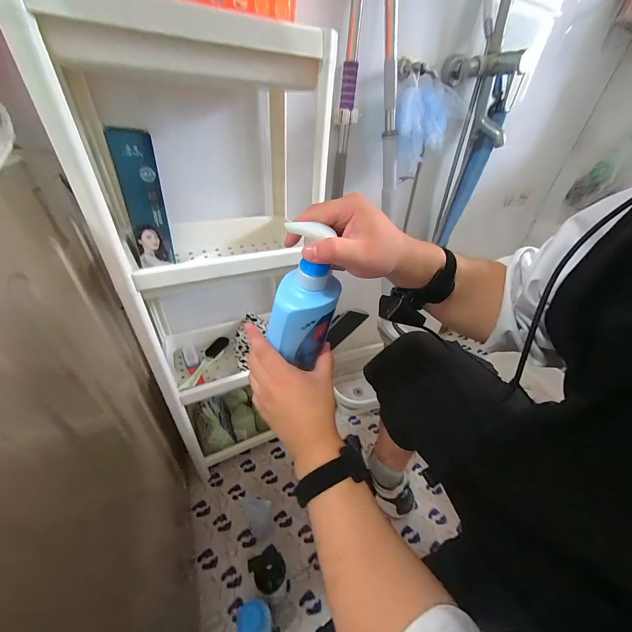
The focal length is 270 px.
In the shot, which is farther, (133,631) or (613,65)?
(613,65)

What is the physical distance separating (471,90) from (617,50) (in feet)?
2.24

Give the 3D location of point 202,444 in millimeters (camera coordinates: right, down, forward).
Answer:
(-324, 368, 775)

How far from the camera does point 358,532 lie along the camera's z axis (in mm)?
231

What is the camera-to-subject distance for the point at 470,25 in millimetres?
808

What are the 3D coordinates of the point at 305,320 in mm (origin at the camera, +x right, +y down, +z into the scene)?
(-11, 5, 305)

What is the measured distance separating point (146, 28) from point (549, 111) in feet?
4.55

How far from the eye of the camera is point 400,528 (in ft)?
2.44

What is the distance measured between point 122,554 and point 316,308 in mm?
808

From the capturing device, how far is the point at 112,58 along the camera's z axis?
0.968ft

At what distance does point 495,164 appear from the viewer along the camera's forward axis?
1213 millimetres

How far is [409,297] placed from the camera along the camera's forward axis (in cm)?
34.5

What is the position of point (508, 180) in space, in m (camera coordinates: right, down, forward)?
(0.912, -0.640, 1.283)

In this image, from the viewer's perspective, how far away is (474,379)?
1.966 ft

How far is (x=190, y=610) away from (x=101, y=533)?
27.8 centimetres

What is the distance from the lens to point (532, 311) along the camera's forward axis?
31.0cm

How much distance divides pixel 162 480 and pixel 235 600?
36.3cm

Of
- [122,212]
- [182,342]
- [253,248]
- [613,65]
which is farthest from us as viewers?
[613,65]

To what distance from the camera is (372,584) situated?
209mm

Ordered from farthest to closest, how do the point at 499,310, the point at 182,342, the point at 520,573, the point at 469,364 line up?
the point at 182,342 > the point at 469,364 > the point at 520,573 > the point at 499,310

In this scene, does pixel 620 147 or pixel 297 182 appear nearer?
pixel 297 182

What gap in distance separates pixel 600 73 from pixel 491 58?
0.65m

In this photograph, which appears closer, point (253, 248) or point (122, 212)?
point (122, 212)
